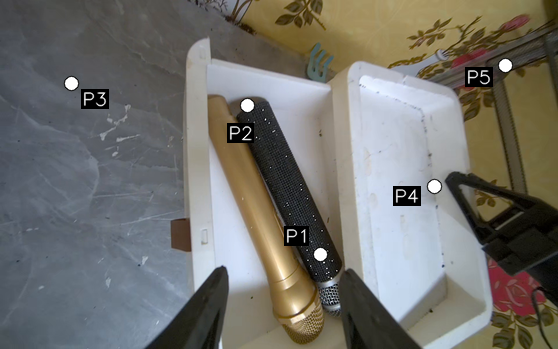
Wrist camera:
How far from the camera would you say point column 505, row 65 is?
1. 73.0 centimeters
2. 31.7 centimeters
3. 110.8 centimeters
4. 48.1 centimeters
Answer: 4. 48.1 centimeters
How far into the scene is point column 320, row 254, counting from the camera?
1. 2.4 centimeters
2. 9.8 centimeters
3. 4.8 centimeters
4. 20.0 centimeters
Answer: 4. 20.0 centimeters
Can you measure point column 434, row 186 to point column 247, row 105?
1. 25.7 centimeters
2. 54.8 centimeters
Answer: 1. 25.7 centimeters
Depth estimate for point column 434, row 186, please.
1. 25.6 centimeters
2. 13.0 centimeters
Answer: 1. 25.6 centimeters
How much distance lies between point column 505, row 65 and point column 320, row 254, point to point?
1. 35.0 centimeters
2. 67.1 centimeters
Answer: 2. 67.1 centimeters
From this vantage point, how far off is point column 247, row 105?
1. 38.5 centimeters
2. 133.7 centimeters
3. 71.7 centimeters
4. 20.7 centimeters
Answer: 4. 20.7 centimeters
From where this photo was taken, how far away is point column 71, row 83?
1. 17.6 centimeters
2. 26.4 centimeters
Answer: 2. 26.4 centimeters
